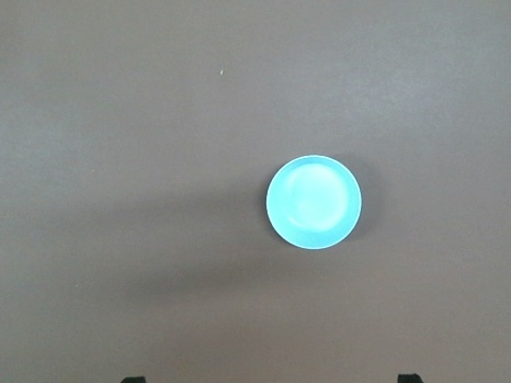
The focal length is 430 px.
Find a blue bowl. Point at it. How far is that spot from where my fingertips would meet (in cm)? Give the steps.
Where the fingertips would meet: at (273, 382), depth: about 16.4 cm
Blue bowl: at (314, 195), depth: about 57.6 cm
Ahead = object depth - fingertip depth = 57.6 - 16.4 = 41.2 cm
Right of the fingertips: about 2.9 cm
Down from the fingertips: about -10.3 cm
Straight-line distance = sqrt(ahead^2 + right^2 + down^2) = sqrt(41.2^2 + 2.9^2 + (-10.3)^2) = 42.6 cm
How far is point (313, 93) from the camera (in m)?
0.554
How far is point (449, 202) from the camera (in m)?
0.576
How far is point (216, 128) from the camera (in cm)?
56.8
